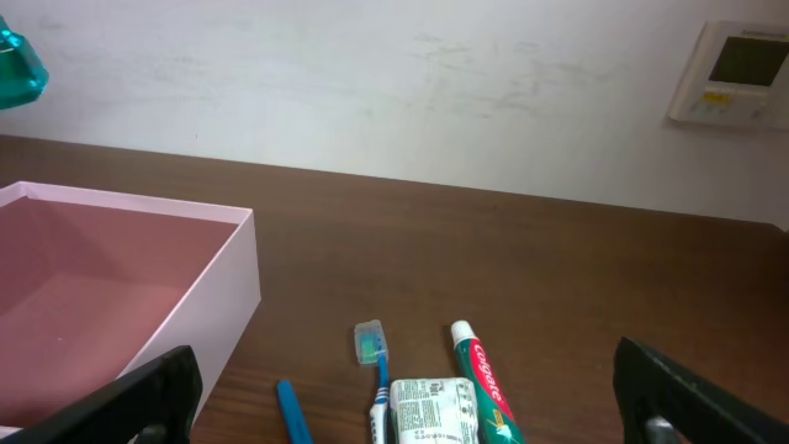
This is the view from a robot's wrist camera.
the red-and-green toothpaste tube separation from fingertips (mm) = 197
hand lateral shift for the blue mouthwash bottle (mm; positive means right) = -220
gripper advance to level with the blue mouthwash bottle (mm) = 178
